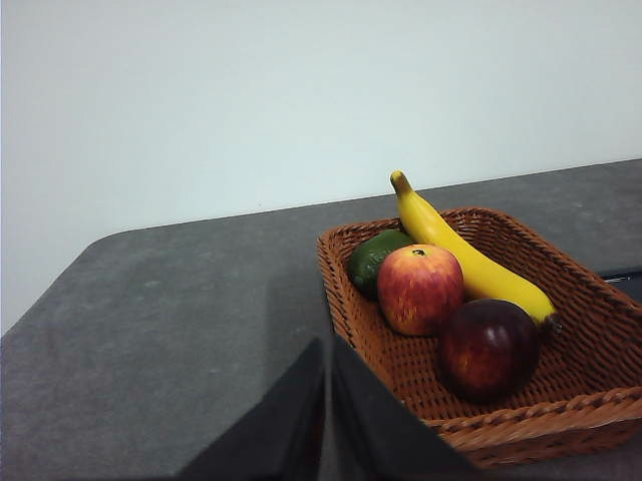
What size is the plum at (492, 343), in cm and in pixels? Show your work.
True size ~ 6.5 cm
Edges: (455, 387), (521, 310)
Size in pixels = sqrt((521 - 455)**2 + (387 - 310)**2) = 101 px
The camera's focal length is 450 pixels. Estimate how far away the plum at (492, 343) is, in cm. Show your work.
Distance from the camera = focal length * true size / size in pixels = 450 * 6.5 / 101 = 29.0 cm
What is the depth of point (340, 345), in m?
0.114
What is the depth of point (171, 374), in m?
0.381
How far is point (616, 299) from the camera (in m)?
0.303
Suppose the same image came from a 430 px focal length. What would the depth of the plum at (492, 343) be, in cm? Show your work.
Distance from the camera = focal length * true size / size in pixels = 430 * 6.5 / 101 = 27.7 cm
